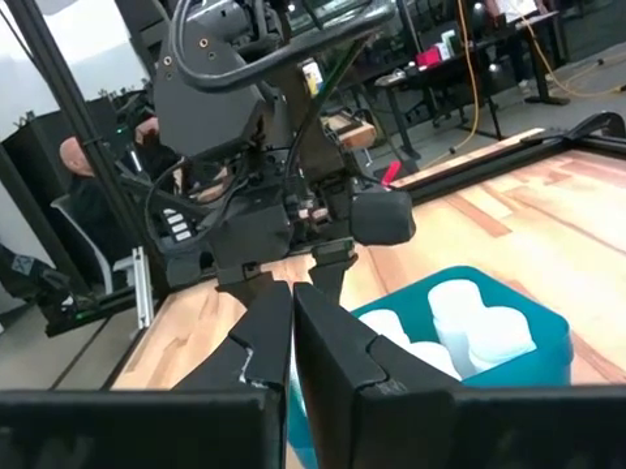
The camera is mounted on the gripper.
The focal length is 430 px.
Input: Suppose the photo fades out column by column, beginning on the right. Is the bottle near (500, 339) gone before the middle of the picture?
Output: yes
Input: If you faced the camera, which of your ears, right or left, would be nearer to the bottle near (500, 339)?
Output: left
